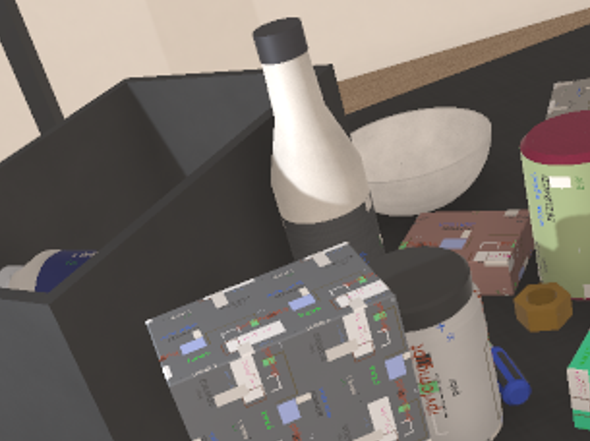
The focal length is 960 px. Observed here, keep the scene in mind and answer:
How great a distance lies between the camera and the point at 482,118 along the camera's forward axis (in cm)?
83.4

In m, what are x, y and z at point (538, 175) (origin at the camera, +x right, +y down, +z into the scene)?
(0.156, -0.029, 0.620)

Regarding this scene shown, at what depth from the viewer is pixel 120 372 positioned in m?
0.520

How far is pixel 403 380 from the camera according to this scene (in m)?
0.439

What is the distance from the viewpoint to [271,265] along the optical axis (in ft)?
2.083

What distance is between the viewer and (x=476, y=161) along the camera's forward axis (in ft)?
2.577

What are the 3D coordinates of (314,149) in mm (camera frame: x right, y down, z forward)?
(12, -42, 589)

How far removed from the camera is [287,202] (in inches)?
23.81

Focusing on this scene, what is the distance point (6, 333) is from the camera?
20.21 inches

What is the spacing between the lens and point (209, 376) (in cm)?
40.8

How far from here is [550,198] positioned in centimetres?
62.2

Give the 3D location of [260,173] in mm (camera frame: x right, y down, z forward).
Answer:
(-22, -30, 621)
